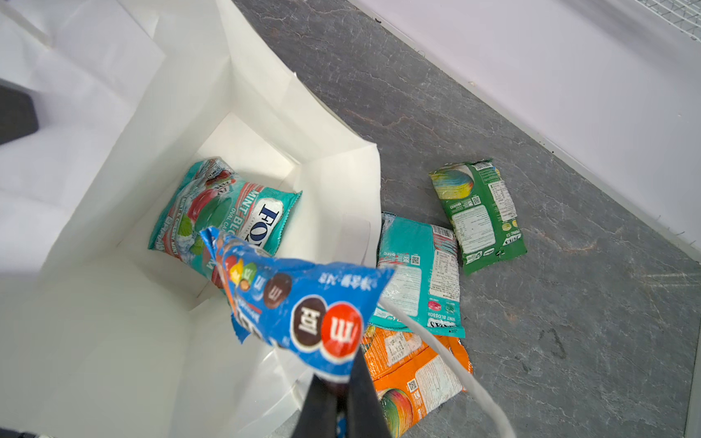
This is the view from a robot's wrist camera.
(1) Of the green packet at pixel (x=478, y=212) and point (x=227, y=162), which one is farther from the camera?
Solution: Looks like the green packet at pixel (x=478, y=212).
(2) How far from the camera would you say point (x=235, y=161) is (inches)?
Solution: Estimated at 13.6 inches.
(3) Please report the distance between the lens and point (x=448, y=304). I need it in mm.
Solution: Its depth is about 396 millimeters.
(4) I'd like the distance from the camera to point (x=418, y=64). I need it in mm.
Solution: It's 518 millimeters away.
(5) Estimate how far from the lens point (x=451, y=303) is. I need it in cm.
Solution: Estimated at 39.7 centimeters.
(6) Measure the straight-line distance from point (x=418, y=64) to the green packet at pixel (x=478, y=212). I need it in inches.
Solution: I'd say 11.3 inches.
